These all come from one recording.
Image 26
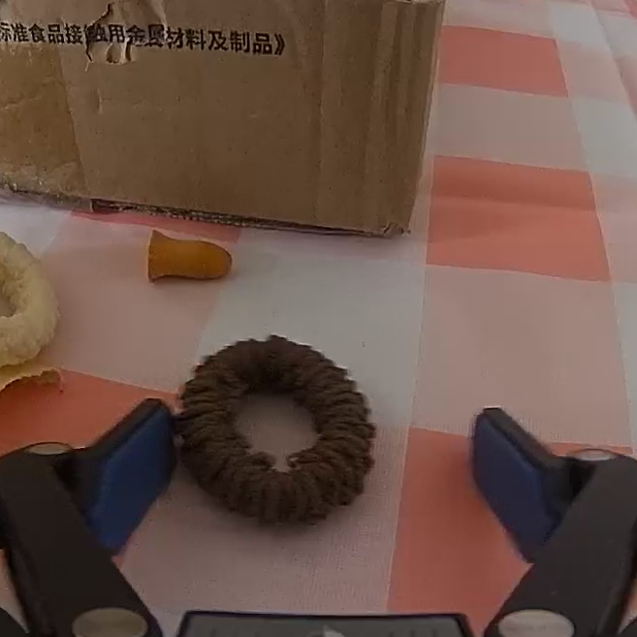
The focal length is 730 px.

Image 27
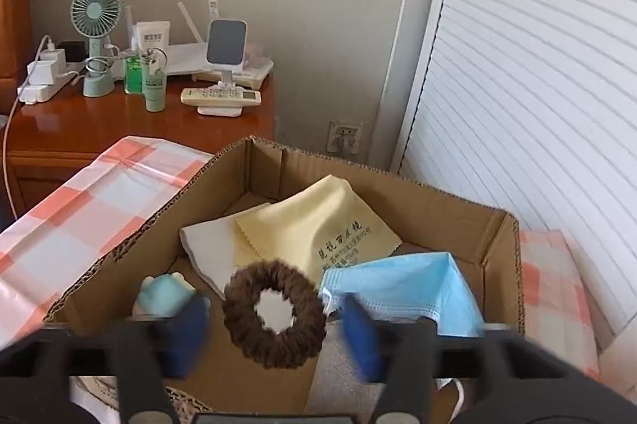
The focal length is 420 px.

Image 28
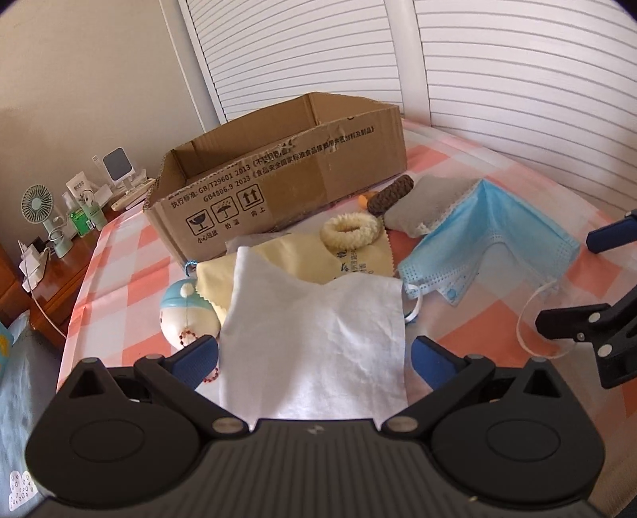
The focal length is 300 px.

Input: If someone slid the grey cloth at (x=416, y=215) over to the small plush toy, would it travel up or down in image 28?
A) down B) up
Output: A)
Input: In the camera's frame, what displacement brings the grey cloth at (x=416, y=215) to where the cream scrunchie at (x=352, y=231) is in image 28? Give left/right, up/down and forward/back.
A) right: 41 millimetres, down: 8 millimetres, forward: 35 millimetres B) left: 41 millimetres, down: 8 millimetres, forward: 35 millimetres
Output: B)
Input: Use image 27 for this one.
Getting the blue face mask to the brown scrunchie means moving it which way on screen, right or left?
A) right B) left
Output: B)
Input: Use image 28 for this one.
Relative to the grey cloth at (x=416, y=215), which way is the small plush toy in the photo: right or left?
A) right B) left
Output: B)
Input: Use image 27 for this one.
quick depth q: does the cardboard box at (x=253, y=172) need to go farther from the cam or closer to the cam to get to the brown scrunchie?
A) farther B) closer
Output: B)
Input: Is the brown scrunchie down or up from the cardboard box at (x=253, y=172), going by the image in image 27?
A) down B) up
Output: A)
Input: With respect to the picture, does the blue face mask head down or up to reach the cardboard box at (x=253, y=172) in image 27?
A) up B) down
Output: A)
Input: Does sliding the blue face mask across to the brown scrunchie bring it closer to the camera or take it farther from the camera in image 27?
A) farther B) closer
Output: B)
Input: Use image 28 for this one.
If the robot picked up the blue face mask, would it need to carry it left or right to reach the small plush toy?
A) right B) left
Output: B)
